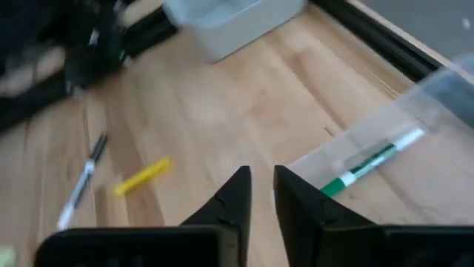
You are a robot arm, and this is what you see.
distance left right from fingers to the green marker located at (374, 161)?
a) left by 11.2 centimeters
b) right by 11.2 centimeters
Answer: b) right by 11.2 centimeters
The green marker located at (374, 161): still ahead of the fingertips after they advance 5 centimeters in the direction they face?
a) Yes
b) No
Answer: a) Yes
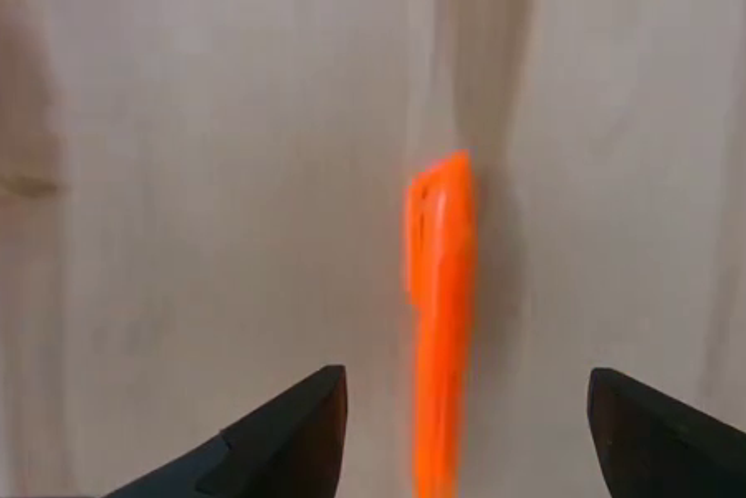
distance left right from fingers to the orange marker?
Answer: Left by 0.8 centimeters.
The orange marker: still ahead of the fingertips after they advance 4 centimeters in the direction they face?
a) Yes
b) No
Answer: b) No
